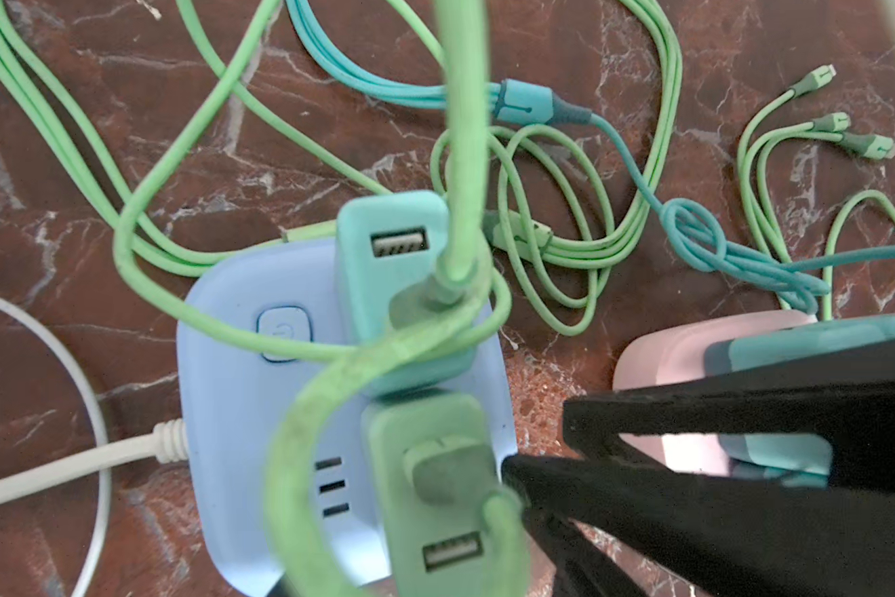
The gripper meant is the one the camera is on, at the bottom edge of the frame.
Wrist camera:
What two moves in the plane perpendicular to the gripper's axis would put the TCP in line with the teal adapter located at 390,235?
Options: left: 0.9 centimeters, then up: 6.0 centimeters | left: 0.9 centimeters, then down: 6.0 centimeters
left: 0.9 centimeters, then up: 6.0 centimeters
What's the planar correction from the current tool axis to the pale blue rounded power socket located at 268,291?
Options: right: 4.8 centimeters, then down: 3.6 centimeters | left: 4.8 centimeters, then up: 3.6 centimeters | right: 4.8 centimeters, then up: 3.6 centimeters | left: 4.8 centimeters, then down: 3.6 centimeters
left: 4.8 centimeters, then up: 3.6 centimeters
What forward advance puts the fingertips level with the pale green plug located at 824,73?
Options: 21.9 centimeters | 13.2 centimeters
21.9 centimeters
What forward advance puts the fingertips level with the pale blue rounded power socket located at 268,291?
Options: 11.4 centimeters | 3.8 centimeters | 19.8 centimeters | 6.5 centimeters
6.5 centimeters
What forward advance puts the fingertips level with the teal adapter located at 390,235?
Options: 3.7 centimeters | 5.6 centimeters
3.7 centimeters
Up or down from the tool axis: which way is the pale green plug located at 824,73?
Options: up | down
up
